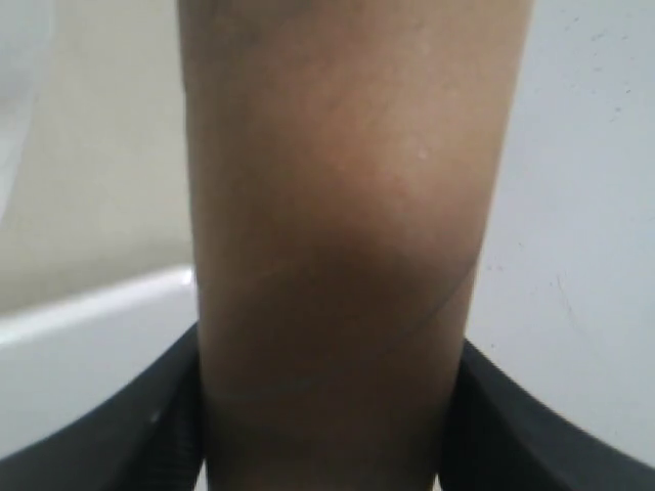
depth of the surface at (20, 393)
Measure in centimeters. 30.0 centimeters
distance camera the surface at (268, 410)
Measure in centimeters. 7.5 centimeters
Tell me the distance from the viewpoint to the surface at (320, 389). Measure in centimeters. 7.2 centimeters
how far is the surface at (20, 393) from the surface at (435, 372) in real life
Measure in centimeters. 30.5 centimeters
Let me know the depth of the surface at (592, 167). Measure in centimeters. 35.1 centimeters
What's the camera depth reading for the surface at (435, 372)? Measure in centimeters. 8.0 centimeters
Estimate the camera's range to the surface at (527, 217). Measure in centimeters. 39.5 centimeters
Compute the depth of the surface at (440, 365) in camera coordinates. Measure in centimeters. 8.1 centimeters
